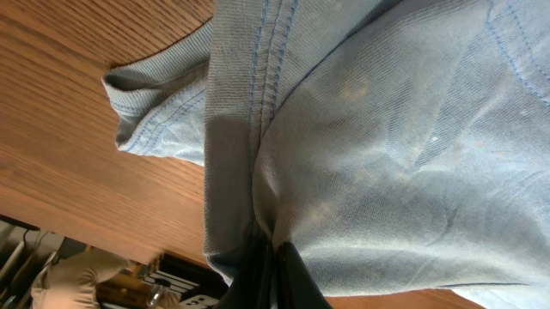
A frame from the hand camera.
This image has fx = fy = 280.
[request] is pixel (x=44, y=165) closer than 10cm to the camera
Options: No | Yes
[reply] No
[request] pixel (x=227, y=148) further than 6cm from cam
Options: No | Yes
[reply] Yes
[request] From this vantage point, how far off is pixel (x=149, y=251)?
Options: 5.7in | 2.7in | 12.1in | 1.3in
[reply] 12.1in
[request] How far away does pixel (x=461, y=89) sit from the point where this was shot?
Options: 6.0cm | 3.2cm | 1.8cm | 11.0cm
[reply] 11.0cm
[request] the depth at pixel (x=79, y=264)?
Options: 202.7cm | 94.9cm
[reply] 94.9cm
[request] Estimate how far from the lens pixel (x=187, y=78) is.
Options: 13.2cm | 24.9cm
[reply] 13.2cm
